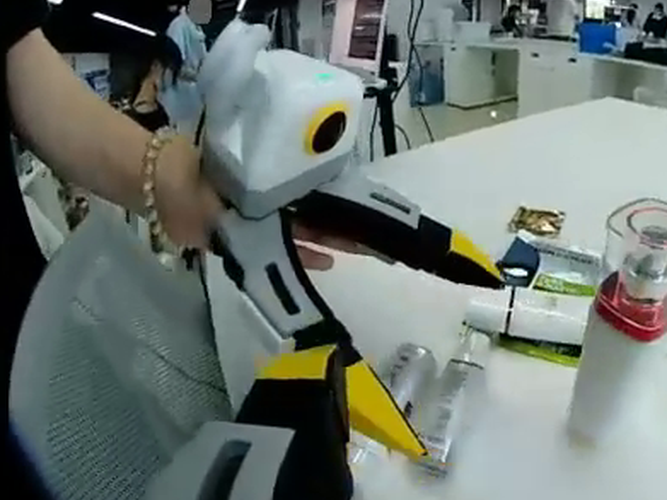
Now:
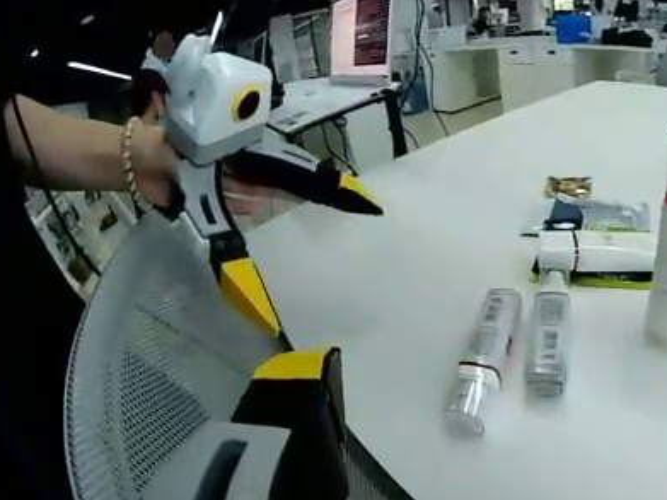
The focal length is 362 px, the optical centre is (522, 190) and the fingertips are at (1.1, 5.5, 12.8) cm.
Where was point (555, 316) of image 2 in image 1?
[455, 392]
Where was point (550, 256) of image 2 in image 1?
[479, 314]
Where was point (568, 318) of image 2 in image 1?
[478, 392]
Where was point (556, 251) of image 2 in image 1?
[488, 309]
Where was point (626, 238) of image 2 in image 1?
[574, 303]
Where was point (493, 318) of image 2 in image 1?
[396, 378]
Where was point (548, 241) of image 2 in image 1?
[480, 297]
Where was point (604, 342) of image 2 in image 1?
[516, 425]
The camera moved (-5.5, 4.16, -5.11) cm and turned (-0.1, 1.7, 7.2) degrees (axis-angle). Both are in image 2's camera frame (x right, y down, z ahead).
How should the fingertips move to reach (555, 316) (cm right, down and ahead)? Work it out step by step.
Same point in image 1: (455, 392)
Lens distortion: too large to triangulate
Estimated depth ~ 26.2 cm
Right of the camera ~ 2.5 cm
Down from the camera ~ 9.6 cm
From the fingertips = (right, down, depth) - fingertips = (2.5, 9.6, 26.2) - (1.1, 5.5, 12.8) = (1.4, 4.1, 13.4) cm
Would the fingertips close on that exact spot? no
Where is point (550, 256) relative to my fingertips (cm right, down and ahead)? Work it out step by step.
Same point in image 1: (479, 314)
Lens distortion: small
Without the rotation = (479, 314) rotated by (0.1, -1.7, -7.2) degrees = (484, 319)
Disparity in x = 484 - 550 = -66 px
Pixels from centre = 484 - 522 = -38 px
Depth = (focal length * move right - pixels from centre * move ahead) / disparity = (362 * (-5.5) - (-38) * (-5.11)) / (-66) = (-1991 - 194.18) / (-66) = -2185.18 / (-66) = 33.1 cm
Right of the camera ~ 2.5 cm
Down from the camera ~ 6.2 cm
From the fingertips = (right, down, depth) - fingertips = (2.5, 6.2, 33.1) - (1.1, 5.5, 12.8) = (1.4, 0.7, 20.3) cm
Would the fingertips close on that exact spot? no
